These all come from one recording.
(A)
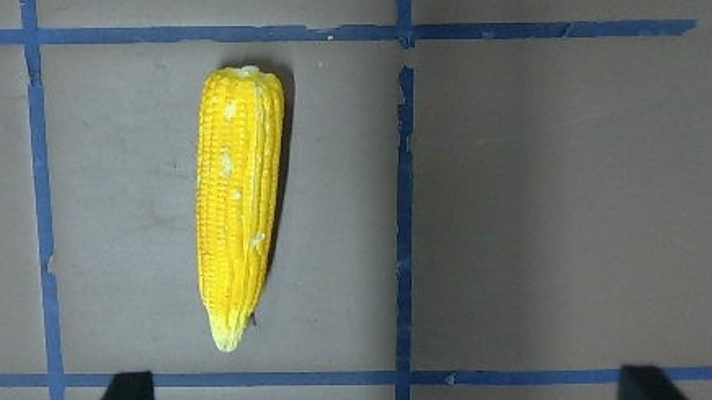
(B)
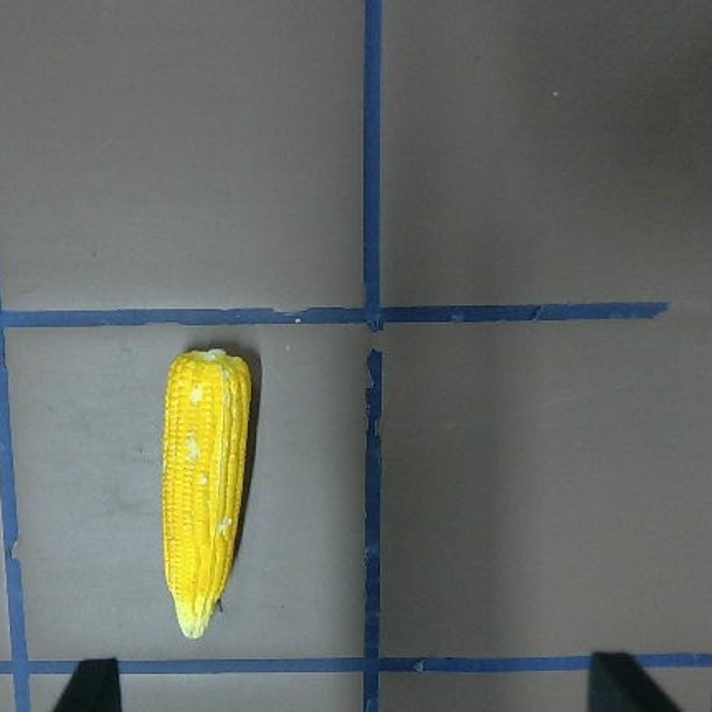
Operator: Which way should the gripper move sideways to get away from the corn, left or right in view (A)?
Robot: Right
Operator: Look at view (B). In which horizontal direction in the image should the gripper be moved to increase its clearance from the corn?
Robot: Right
